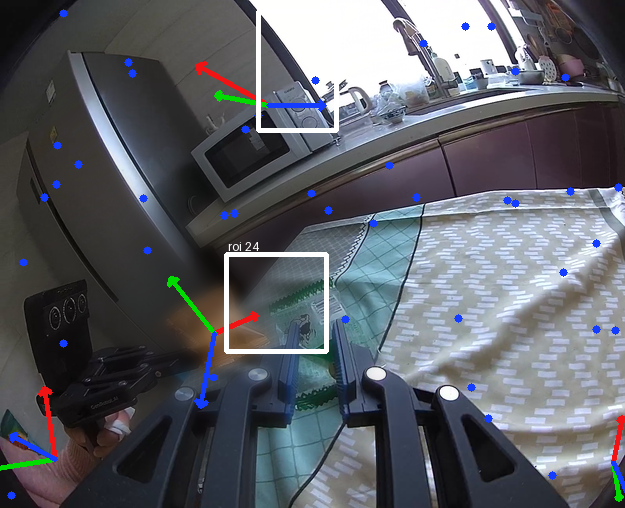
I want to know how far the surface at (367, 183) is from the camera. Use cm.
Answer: around 57.3 centimetres
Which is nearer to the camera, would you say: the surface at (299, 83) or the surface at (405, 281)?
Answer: the surface at (405, 281)
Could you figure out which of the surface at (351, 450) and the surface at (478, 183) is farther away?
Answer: the surface at (478, 183)
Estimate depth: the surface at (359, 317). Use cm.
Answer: around 24.0 centimetres
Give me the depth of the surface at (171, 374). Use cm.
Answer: around 15.9 centimetres
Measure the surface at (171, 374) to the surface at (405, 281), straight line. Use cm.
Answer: around 24.3 centimetres
